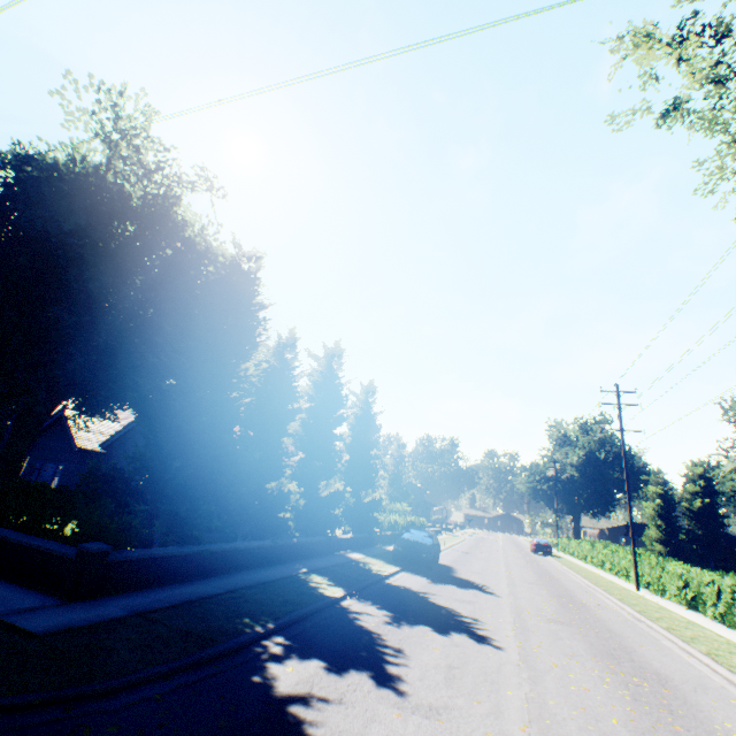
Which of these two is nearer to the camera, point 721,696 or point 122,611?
point 122,611

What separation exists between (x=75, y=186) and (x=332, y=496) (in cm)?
1523

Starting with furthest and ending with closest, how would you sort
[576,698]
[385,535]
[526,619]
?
[385,535]
[526,619]
[576,698]

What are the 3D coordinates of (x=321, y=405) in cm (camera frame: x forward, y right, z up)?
(1895, -240, -192)

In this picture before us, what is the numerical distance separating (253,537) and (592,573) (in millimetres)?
25631

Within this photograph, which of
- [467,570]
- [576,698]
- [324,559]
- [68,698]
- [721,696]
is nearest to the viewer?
[68,698]

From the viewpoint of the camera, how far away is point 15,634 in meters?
5.19

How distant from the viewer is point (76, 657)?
189 inches

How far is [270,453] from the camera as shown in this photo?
46.5 ft

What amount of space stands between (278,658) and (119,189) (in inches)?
537

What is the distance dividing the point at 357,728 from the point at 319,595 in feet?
18.6

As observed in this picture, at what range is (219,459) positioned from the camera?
10273mm

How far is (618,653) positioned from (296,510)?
12.7 m

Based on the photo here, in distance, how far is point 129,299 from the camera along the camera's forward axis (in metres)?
12.9

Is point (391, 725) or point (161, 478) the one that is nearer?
point (391, 725)

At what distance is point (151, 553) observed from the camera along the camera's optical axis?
835cm

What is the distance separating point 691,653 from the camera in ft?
31.6

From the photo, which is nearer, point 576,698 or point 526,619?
point 576,698

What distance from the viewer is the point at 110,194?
1177 cm

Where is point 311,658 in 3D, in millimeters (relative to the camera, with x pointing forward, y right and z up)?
(6082, -941, -4799)

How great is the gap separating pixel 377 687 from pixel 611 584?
2232 cm

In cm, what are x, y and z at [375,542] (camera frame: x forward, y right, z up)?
(2375, 48, -1124)

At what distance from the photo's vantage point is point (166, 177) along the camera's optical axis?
1195cm
